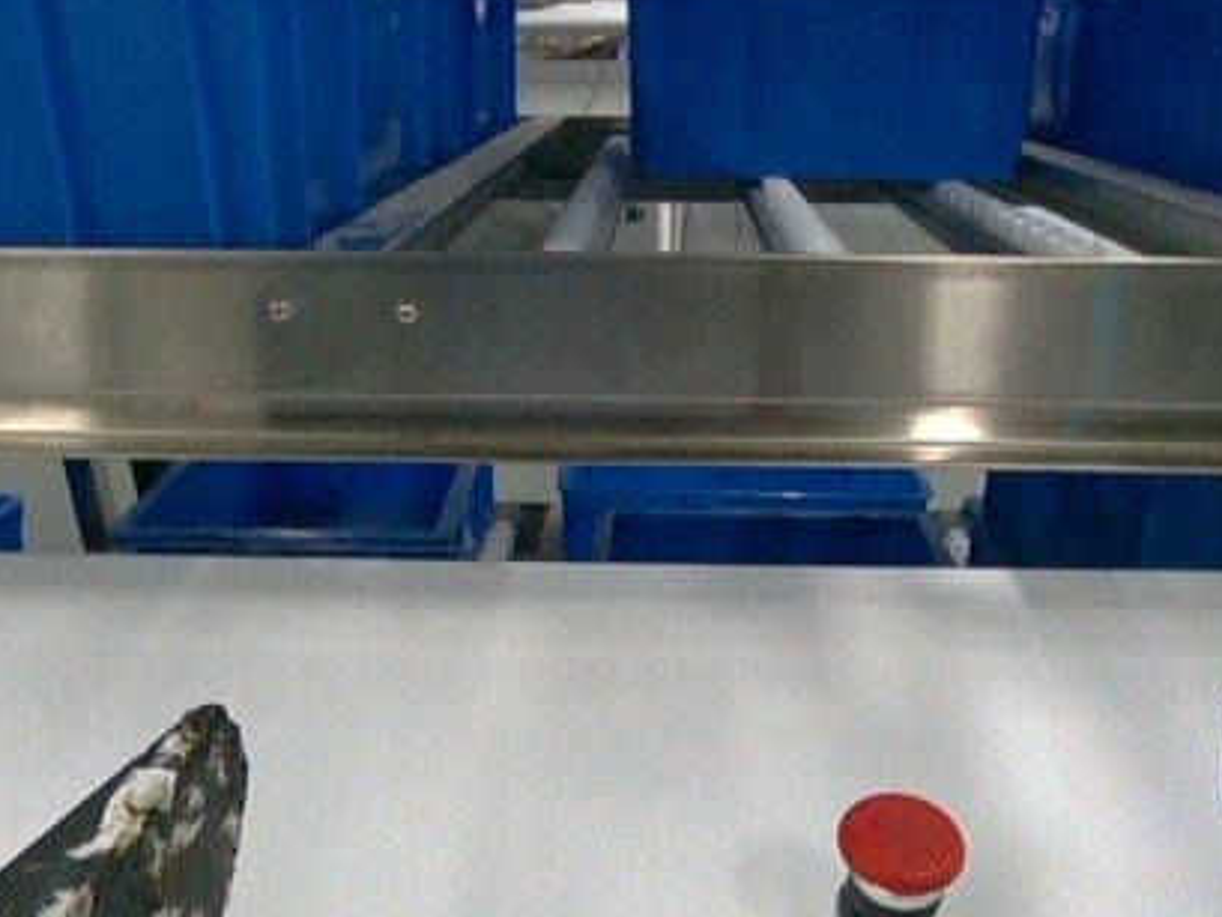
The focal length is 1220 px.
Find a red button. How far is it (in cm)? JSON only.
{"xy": [903, 846], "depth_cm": 36.3}
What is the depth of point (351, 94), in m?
0.624
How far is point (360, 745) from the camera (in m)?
0.506
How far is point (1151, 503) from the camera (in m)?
0.881
